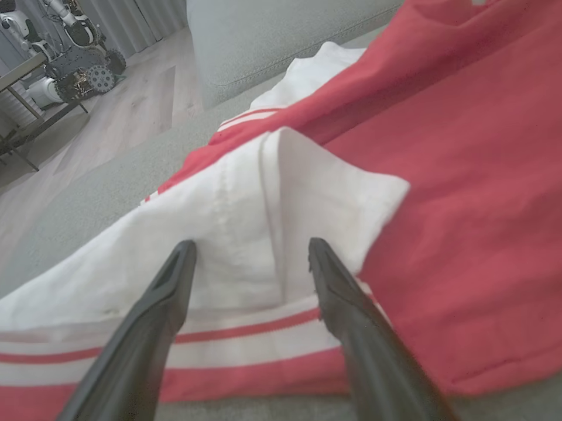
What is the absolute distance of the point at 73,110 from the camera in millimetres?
2188

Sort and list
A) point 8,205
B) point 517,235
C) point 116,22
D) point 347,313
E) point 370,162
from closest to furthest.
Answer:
point 347,313
point 517,235
point 370,162
point 8,205
point 116,22

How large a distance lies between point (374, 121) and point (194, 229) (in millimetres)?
87

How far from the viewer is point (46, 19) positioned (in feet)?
8.197

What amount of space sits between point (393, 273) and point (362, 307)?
3.2 cm

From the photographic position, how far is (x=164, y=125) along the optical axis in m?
1.328

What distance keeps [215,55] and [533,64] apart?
0.523m

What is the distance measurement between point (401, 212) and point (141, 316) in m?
0.093

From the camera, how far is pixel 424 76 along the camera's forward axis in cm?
12.6

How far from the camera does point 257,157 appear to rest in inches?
3.53

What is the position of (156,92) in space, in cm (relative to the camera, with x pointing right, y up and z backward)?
(-77.8, 74.6, -174.4)

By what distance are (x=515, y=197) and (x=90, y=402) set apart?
132 mm

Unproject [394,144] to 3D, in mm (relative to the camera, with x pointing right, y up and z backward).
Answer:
(46, 27, -124)

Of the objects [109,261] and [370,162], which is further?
[370,162]

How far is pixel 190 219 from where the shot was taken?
9.7 centimetres

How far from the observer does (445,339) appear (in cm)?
8.9

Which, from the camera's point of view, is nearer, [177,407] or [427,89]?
[177,407]

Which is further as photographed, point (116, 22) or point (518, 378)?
point (116, 22)

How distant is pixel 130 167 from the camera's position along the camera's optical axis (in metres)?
0.268

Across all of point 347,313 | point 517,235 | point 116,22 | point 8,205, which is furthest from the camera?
point 116,22

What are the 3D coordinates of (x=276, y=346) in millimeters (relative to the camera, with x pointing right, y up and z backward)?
(-2, -49, -101)

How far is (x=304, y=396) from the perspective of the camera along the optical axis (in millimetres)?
96

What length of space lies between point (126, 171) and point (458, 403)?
287mm
